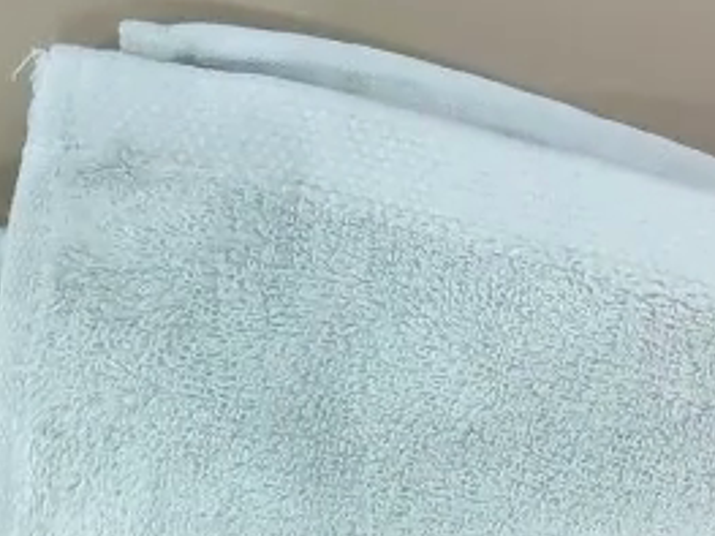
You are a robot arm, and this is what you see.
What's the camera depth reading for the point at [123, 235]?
0.170 metres
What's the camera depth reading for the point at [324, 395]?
0.181 metres
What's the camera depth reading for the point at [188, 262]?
0.172 metres
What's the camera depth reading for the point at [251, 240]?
0.172 metres
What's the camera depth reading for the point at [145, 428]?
0.178 metres
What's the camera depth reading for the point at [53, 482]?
0.178 metres
